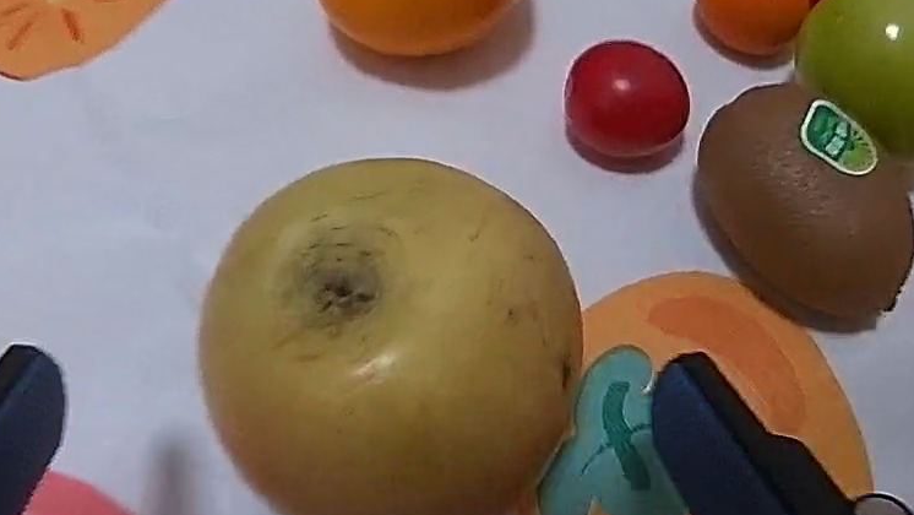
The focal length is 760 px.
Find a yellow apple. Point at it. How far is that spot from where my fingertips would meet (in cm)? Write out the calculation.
Where the fingertips would meet: pixel (359, 344), depth ≈ 13.1 cm
Yellow apple: pixel (390, 316), depth ≈ 10.7 cm
Ahead = object depth - fingertip depth = 10.7 - 13.1 = -2.4 cm
Right of the fingertips ≈ 0.4 cm
Down from the fingertips ≈ -1.0 cm
Straight-line distance = sqrt(ahead^2 + right^2 + down^2) = sqrt((-2.4)^2 + 0.4^2 + (-1.0)^2) = 2.6 cm
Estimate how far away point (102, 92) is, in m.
0.21
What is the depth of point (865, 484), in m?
0.13
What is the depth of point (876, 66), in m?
0.16
